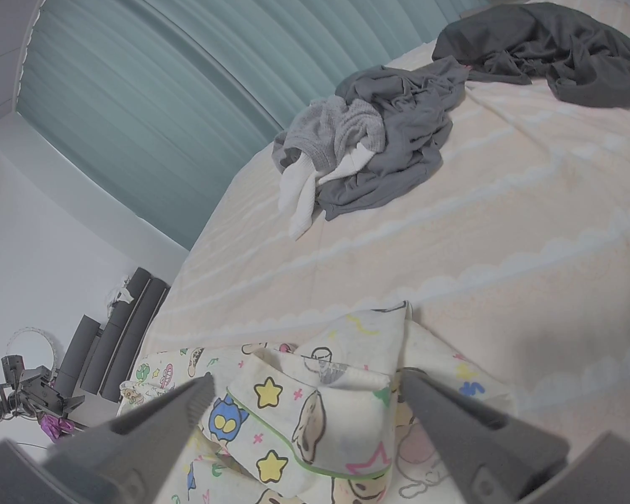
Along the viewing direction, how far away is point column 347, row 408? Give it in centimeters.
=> 8.8 centimeters
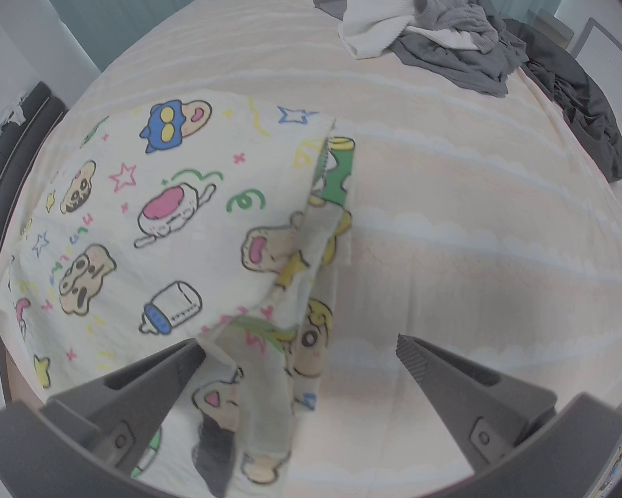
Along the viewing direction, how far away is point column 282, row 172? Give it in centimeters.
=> 10.7 centimeters
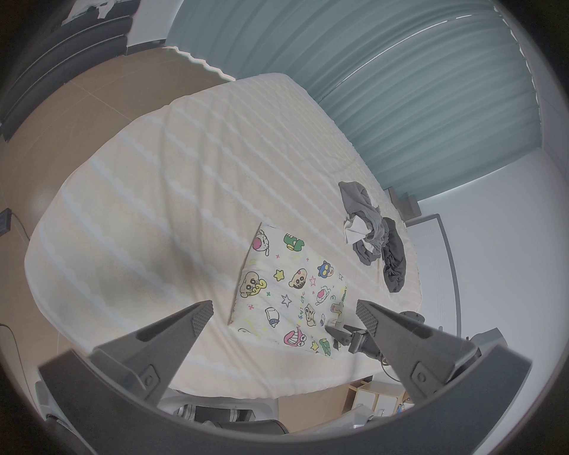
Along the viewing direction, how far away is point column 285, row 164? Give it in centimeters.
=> 45.0 centimeters
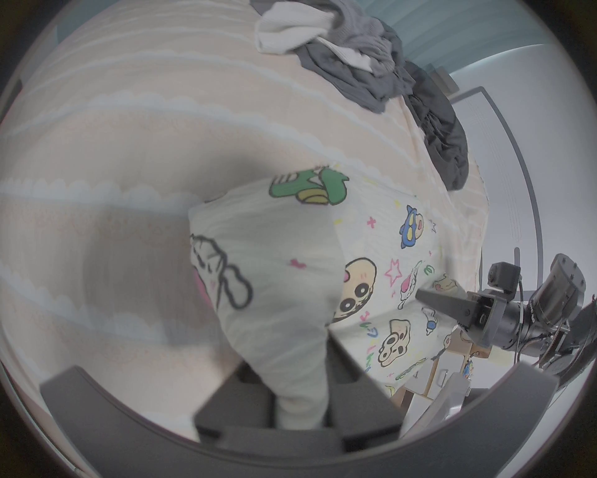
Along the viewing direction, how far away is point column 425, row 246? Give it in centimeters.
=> 21.1 centimeters
